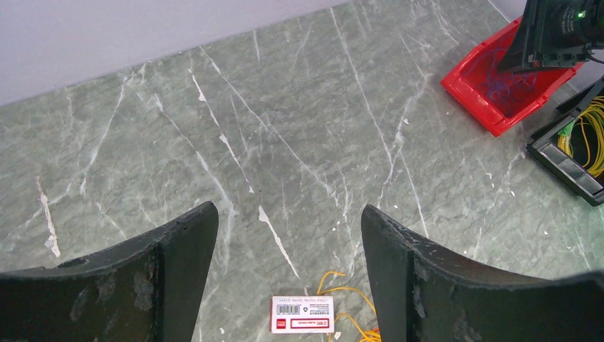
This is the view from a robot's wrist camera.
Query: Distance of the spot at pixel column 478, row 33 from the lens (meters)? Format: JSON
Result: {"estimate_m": 0.576}
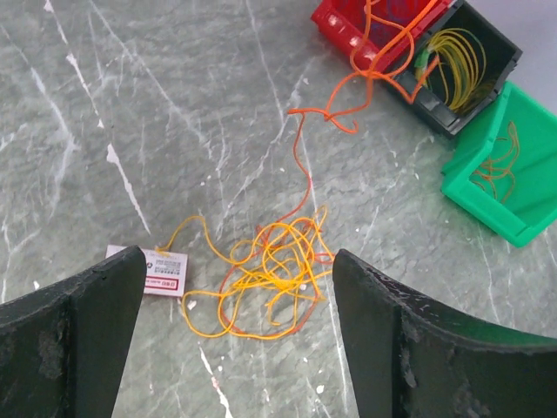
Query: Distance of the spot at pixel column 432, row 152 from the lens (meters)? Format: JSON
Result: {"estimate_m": 0.525}
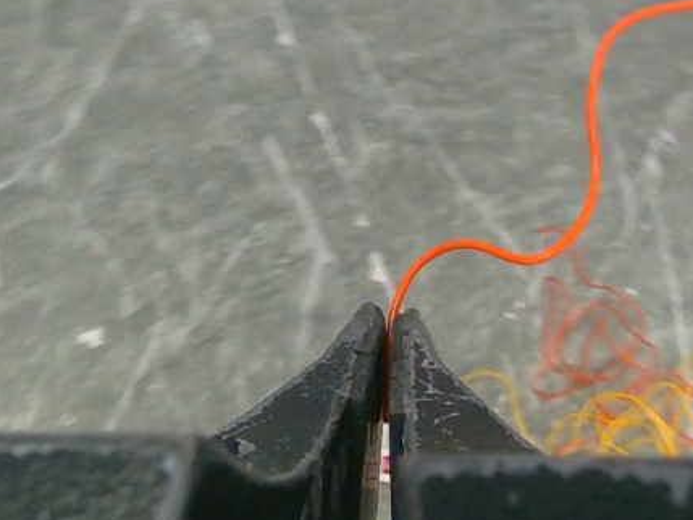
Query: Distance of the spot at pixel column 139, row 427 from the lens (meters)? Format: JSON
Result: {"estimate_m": 0.416}
